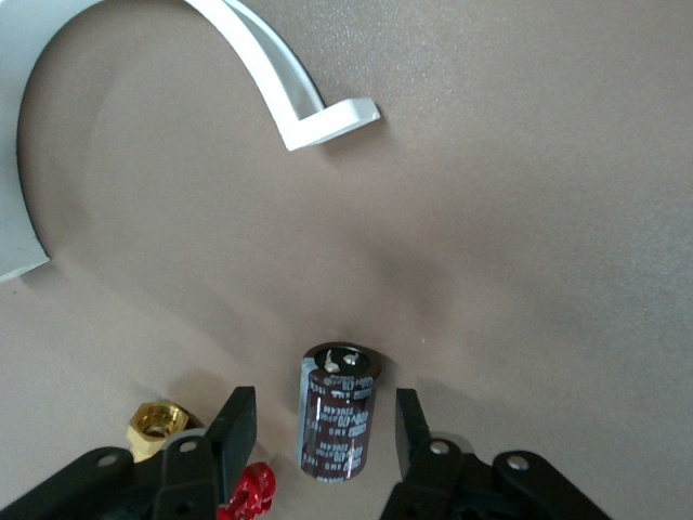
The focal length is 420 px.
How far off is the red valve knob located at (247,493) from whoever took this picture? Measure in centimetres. 17.7
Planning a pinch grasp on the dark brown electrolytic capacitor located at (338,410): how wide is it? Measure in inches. 1.1
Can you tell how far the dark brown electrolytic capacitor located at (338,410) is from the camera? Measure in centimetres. 15.1
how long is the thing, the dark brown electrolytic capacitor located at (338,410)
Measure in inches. 2.1
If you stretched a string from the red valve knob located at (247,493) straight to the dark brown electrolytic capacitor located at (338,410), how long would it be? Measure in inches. 2.6
